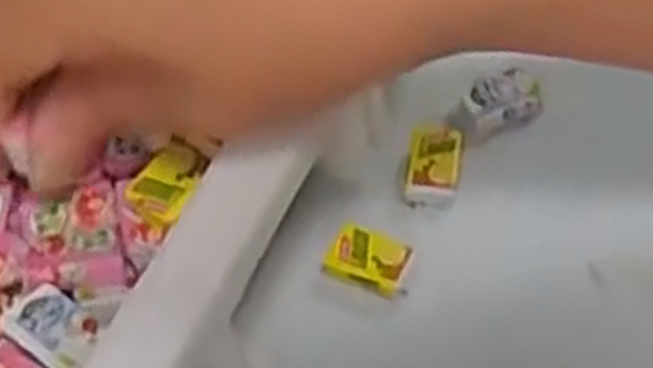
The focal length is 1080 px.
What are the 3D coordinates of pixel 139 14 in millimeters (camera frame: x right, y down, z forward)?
(-40, -36, 245)

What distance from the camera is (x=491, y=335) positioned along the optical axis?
322 mm

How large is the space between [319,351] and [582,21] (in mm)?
130

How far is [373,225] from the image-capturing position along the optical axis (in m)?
0.351

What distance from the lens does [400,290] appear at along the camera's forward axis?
0.333 m

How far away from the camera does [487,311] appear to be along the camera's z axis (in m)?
0.327

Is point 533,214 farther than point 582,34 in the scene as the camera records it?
Yes

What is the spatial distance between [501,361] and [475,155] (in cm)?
7.4

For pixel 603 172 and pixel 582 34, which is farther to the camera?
pixel 603 172

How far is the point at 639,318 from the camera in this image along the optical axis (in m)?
0.322

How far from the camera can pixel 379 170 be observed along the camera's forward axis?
0.361 meters

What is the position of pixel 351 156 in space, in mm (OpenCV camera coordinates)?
(8, -9, 363)

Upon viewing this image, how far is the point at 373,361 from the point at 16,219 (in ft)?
0.352

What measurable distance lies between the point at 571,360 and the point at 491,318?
0.091 ft

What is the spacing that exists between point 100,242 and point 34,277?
20mm

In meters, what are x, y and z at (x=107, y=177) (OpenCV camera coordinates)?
(-0.061, -0.001, 0.315)

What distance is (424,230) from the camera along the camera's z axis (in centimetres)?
34.6

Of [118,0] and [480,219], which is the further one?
[480,219]

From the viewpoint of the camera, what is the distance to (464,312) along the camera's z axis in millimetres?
328

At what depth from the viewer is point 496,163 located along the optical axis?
35.4cm

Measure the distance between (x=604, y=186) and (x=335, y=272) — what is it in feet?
0.302
